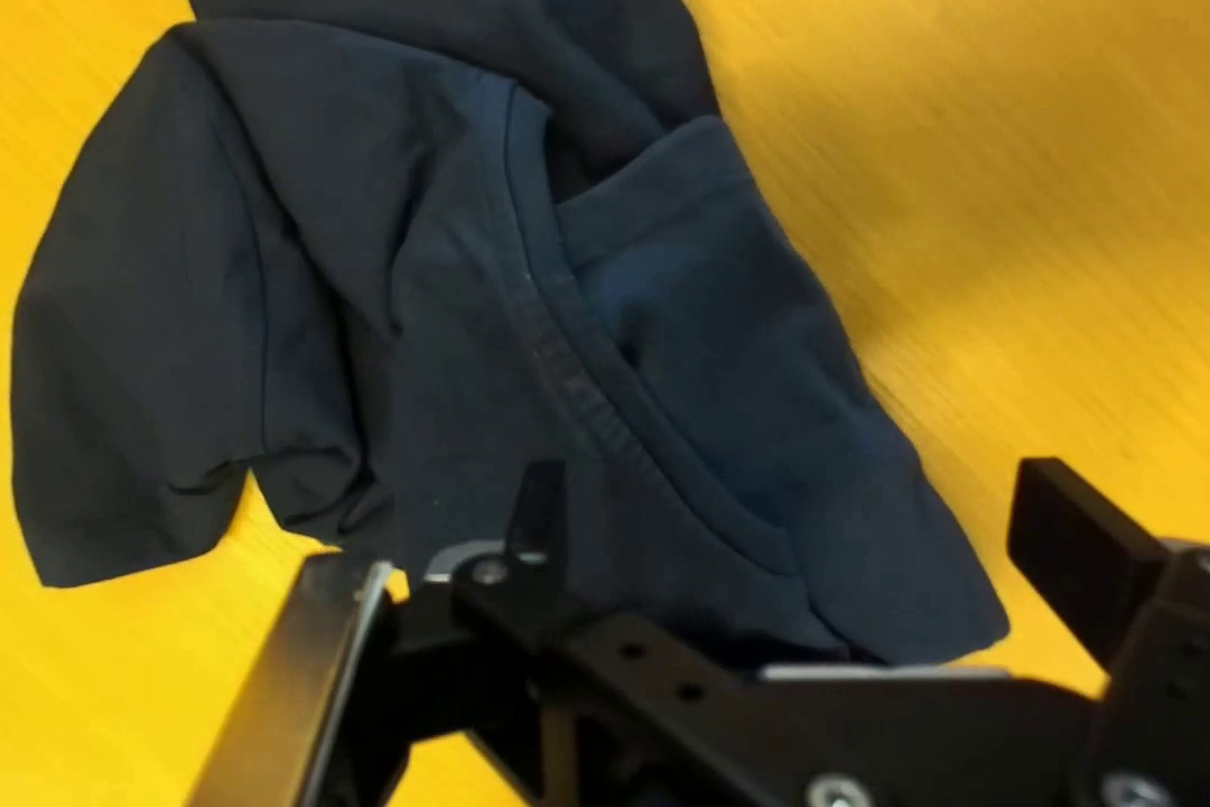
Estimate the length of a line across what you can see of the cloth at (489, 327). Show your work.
Real size: about 26.4 cm
Opposite edges: (13, 319), (844, 333)
Size in the image = sqrt((844 - 13)^2 + (333 - 319)^2) = 831 px
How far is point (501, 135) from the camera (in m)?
0.23
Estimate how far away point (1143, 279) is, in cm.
26.0
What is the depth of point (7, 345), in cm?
31.4
